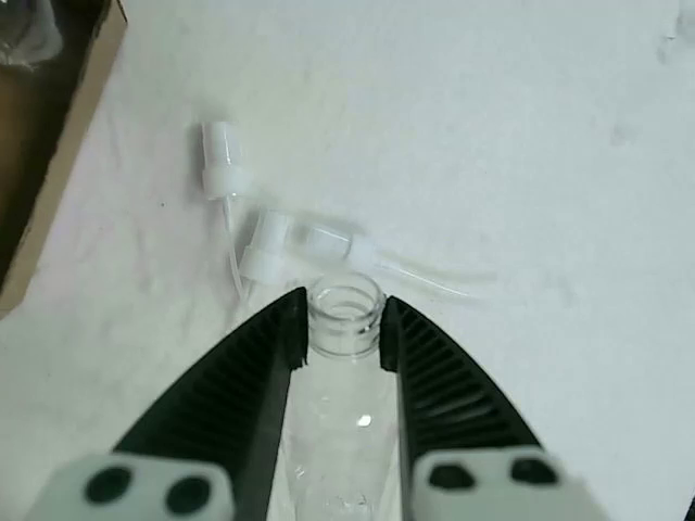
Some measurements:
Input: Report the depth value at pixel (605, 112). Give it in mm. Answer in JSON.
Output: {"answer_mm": 362}
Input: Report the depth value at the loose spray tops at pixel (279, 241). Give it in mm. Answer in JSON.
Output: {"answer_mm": 278}
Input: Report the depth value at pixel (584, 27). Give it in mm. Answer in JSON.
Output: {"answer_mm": 347}
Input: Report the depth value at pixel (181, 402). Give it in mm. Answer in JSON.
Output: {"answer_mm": 96}
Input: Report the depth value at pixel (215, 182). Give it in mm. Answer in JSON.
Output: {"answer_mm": 270}
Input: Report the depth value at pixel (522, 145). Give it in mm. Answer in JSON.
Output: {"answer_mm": 342}
